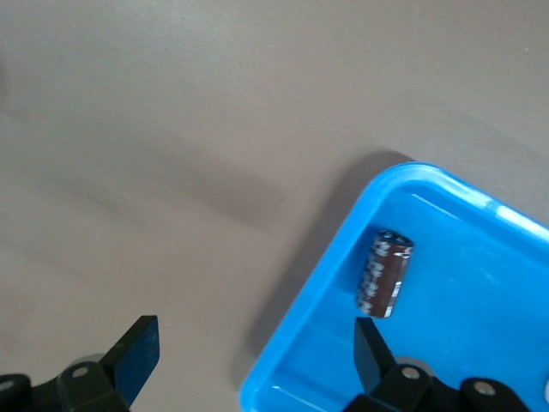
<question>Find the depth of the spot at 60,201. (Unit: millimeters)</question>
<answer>It's about 284 millimetres away.</answer>
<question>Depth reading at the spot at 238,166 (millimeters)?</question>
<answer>Around 260 millimetres.</answer>
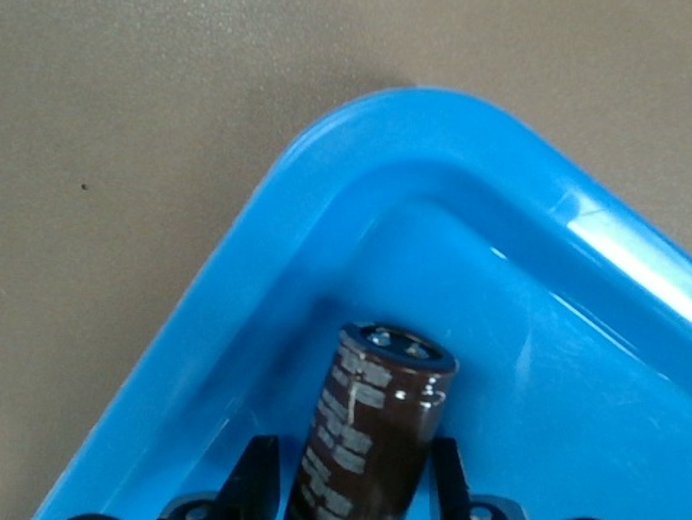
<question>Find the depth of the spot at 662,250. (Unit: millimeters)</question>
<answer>It's about 112 millimetres away.</answer>
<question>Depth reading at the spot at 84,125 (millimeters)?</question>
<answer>Around 154 millimetres.</answer>
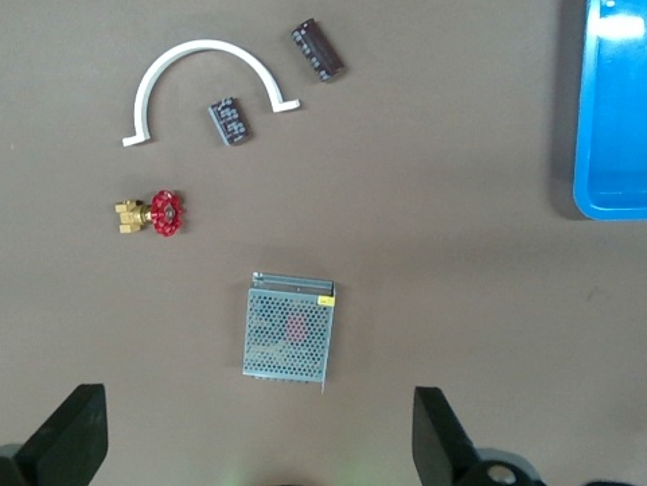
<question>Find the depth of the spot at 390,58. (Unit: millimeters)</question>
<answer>It's about 562 millimetres away.</answer>
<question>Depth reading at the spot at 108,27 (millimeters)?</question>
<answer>Around 549 millimetres.</answer>
